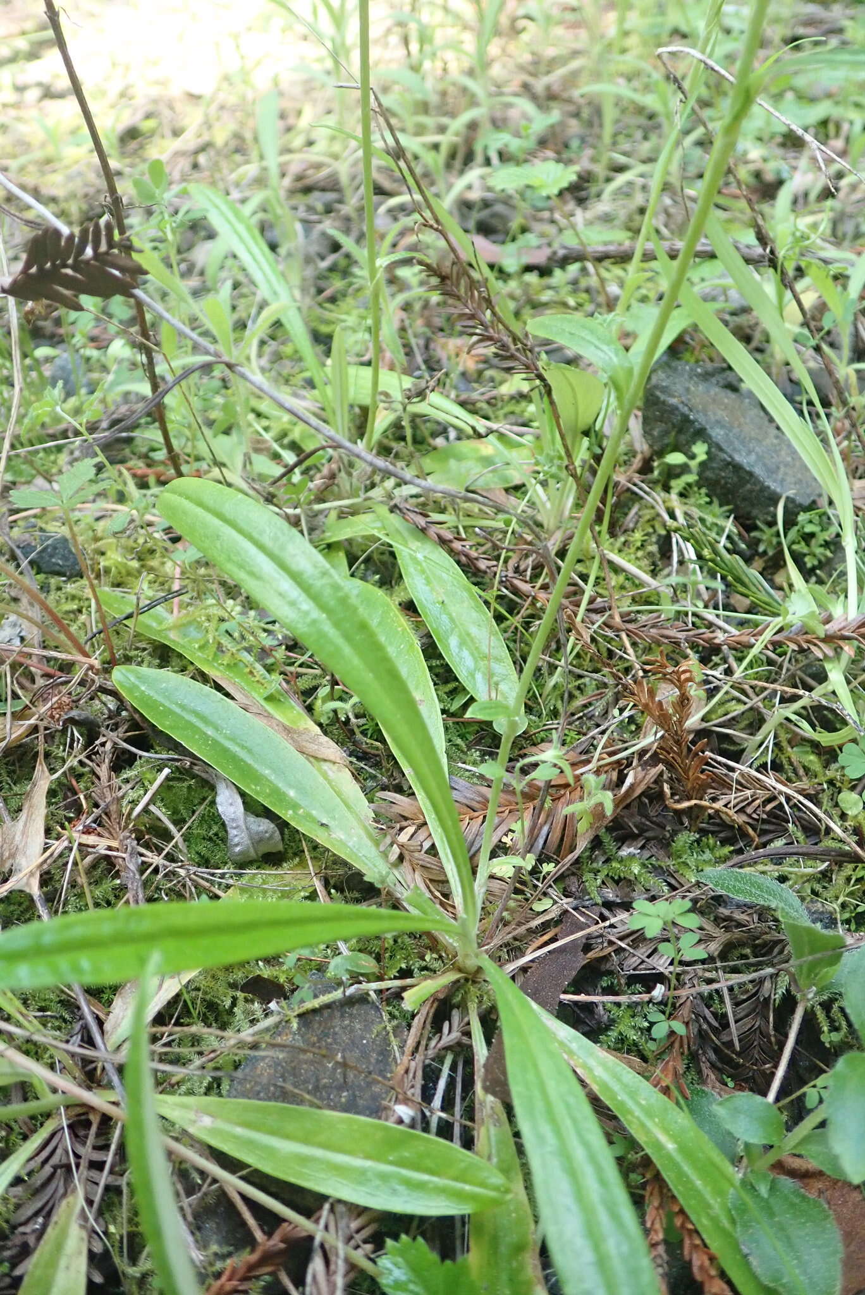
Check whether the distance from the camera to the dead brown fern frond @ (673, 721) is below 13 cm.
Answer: No.
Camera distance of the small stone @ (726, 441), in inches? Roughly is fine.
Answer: About 15 in from the camera.
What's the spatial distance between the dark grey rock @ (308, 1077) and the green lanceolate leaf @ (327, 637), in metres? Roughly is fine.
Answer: The distance is about 0.10 m.
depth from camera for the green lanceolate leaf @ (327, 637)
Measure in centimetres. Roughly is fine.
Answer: Around 25 cm.
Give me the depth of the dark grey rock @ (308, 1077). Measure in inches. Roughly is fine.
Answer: That's 10 in.
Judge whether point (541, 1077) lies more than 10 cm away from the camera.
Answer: Yes.
